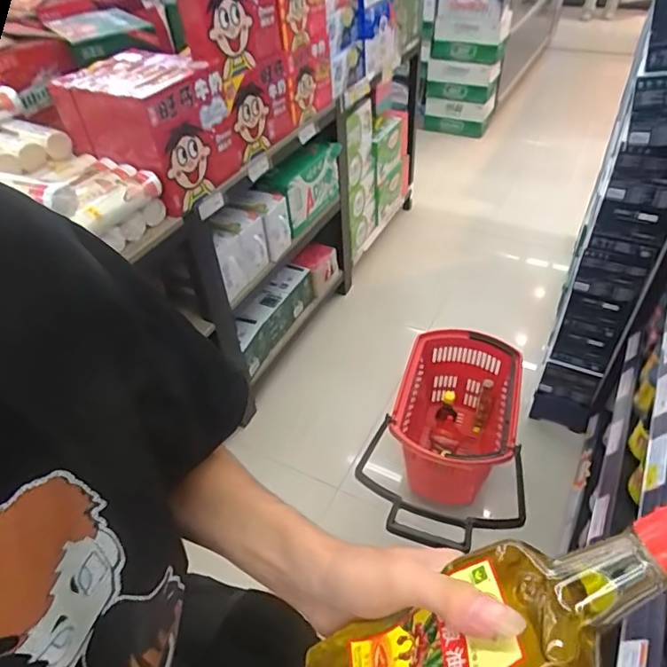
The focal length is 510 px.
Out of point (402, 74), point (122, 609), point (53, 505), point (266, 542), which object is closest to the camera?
point (53, 505)

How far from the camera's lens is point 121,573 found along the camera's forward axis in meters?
0.291

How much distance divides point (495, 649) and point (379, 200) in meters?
1.951

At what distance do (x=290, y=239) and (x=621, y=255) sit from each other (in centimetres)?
88.4

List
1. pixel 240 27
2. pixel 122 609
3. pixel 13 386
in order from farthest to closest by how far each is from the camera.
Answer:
1. pixel 240 27
2. pixel 122 609
3. pixel 13 386

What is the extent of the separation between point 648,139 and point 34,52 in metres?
1.371

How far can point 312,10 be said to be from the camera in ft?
4.239

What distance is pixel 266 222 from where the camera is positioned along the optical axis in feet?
4.805

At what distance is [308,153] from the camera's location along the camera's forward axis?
1.555 m

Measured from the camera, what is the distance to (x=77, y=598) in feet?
0.903

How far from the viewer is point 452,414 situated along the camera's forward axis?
141.9 cm

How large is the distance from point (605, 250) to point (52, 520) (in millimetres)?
1296

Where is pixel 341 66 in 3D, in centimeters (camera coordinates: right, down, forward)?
(2.2, -79.0, 151.3)

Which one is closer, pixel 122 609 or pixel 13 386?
pixel 13 386

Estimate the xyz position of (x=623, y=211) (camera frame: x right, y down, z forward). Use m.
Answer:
(0.658, -0.277, 1.160)

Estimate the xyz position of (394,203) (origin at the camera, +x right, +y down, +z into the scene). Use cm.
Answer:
(26.0, -55.6, 218.1)

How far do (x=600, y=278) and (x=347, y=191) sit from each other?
907mm

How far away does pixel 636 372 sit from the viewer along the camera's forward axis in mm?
1230

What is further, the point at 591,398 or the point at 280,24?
the point at 591,398

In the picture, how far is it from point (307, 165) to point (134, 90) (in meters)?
0.593

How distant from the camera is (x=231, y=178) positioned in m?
1.269

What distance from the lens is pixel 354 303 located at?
6.734 ft

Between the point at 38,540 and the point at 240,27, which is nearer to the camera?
the point at 38,540
